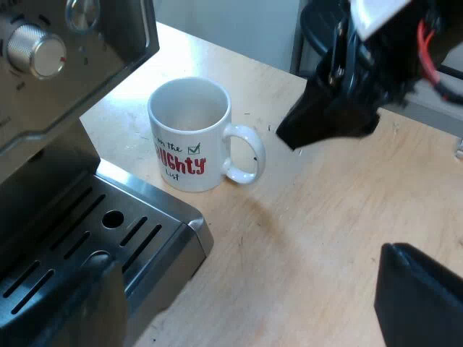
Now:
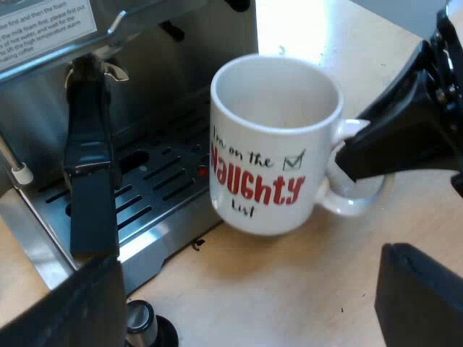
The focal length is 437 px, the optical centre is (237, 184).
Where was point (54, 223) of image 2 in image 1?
out of view
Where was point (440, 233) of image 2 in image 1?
[346, 321]
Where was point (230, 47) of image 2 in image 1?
[52, 163]
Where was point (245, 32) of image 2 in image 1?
[68, 139]
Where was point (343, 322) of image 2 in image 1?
out of view
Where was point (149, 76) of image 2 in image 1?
out of view
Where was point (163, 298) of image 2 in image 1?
out of view
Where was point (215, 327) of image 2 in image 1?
out of view
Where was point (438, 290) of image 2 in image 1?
on the gripper
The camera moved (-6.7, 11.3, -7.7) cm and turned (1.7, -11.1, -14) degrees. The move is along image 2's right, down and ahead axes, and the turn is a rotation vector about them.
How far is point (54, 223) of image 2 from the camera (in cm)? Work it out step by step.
Match in image 1: out of view, so can't triangulate
Depth by eye ≈ 37.1 cm
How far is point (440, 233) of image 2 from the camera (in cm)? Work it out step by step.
Match in image 1: (346, 321)
Lens distortion: small
With the camera's turn undone = (346, 321) rotated by (-1.7, 11.1, 14) degrees = (400, 379)
Parallax in y = 379 − 233 = 146 px
Pixels from centre = 379 − 184 = 195 px
Depth = (focal length × move down − pixels from centre × move ahead) ÷ parallax = (437 × 11.3 − 195 × (-7.7)) ÷ 146 = (4938.1 − (-1501.5)) ÷ 146 = 6439.6 ÷ 146 = 44.1 cm
